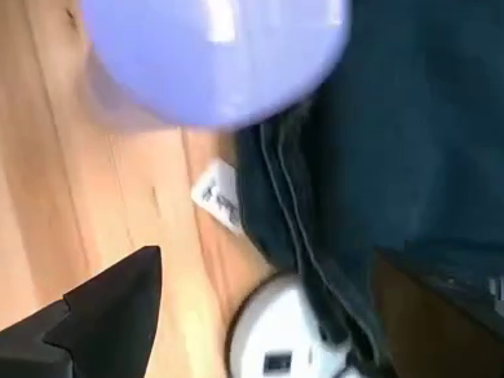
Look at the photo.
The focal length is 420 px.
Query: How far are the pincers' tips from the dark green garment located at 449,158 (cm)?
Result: 24.1
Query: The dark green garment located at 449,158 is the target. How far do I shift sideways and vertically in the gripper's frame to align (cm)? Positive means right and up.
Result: 14.8, -2.5
